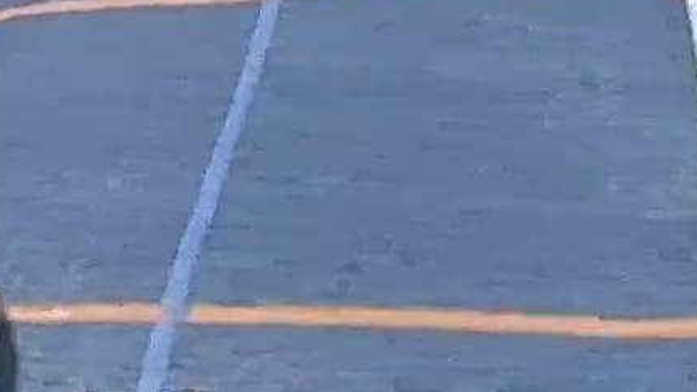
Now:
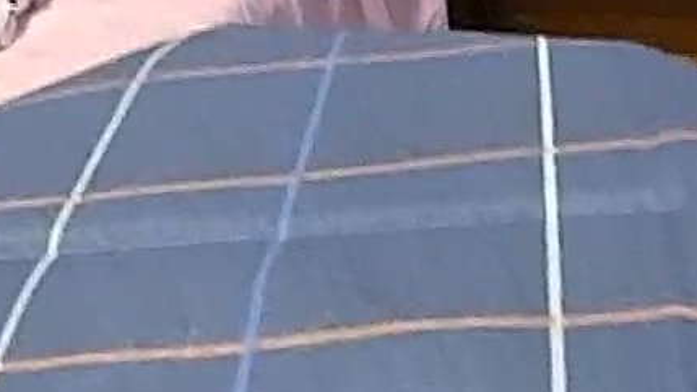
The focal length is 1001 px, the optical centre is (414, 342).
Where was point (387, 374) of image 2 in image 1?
[472, 34]
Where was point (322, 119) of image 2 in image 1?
out of view
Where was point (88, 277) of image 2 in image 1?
out of view
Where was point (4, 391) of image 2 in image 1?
out of view
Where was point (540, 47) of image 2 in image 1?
out of view
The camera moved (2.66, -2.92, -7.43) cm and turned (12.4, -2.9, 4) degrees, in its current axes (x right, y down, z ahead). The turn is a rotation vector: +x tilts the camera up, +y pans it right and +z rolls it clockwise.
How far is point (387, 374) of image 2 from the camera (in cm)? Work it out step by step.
Same point in image 1: (472, 34)
Lens distortion: too large to triangulate
Estimated depth ≈ 27.9 cm
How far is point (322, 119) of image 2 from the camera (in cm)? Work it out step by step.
Same point in image 1: out of view, so can't triangulate
Estimated depth ≈ 38.9 cm
